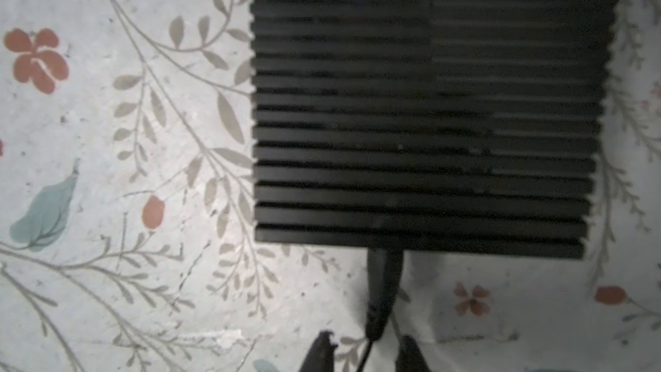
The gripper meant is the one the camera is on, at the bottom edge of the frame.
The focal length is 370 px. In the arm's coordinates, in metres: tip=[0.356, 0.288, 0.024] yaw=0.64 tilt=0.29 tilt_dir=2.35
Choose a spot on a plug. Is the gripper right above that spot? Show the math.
Plug: at (384, 280)
Going straight down, the gripper lands at: (362, 325)
Error right in the picture ≈ 0.006 m
Error up in the picture ≈ 0.016 m
Picture right, in the arm's axes = (cos(yaw), sin(yaw)) = (cos(0.64), sin(0.64)) = (0.802, 0.597)
Picture up, in the arm's axes = (-sin(yaw), cos(yaw)) = (-0.597, 0.802)
Move = error right * picture right + error up * picture up = 0.006 * (0.802, 0.597) + 0.016 * (-0.597, 0.802) = (-0.005, 0.016) m
New position = tip + move = (0.356, 0.288) + (-0.005, 0.016) = (0.351, 0.304) m
Distance to move = sqrt((-0.005)^2 + 0.016^2) = 0.017 m
Lined up (within 0.02 m)? 0.017 < 0.02, so yes
